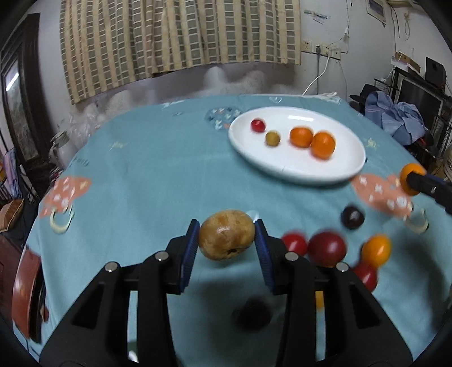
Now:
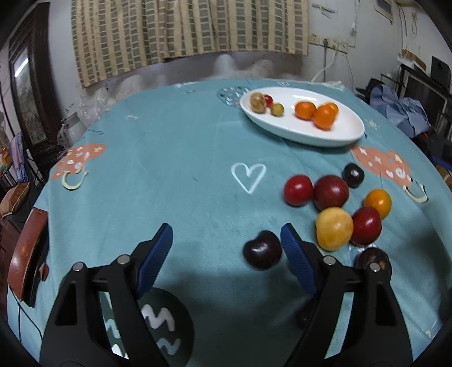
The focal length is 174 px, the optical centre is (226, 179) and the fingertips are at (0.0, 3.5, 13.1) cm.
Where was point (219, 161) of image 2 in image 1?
[206, 208]
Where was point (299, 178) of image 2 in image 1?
[293, 236]
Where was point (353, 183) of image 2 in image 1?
[353, 226]
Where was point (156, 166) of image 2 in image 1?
[141, 211]
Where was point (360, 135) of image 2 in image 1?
[361, 166]
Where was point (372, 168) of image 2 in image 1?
[372, 201]
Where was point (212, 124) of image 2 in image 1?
[199, 158]
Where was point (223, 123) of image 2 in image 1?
[211, 156]
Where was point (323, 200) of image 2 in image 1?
[319, 259]
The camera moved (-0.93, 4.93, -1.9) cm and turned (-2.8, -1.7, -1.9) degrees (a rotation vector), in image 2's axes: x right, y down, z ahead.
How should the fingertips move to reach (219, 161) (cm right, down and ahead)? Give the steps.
Same point in image 1: (206, 208)
Lens distortion: small
Without the rotation = (206, 208) rotated by (2.8, 1.7, 1.9) degrees = (211, 199)
Disparity in y = 199 - 161 = 38 px
Pixels from centre = 199 - 179 = 20 px
Depth = (focal length * move down - pixels from centre * move ahead) / disparity = (174 * 4.93 - 20 * (-1.9)) / 38 = (857.82 - (-38)) / 38 = 895.82 / 38 = 23.6 cm
Right of the camera: about -0.8 cm
Down from the camera: about -2.5 cm
Offset = (right, down, depth) - fingertips = (-0.8, -2.5, 23.6) - (0.0, 3.5, 13.1) = (-0.8, -6.0, 10.5) cm
Is that point where the fingertips would close? no
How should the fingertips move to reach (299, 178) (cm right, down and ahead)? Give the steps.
Same point in image 1: (293, 236)
Lens distortion: too large to triangulate
Estimated depth: about 16.7 cm
Right of the camera: about 7.5 cm
Down from the camera: about -0.1 cm
Offset = (right, down, depth) - fingertips = (7.5, -0.1, 16.7) - (0.0, 3.5, 13.1) = (7.5, -3.6, 3.6) cm
Is that point where the fingertips would close? no
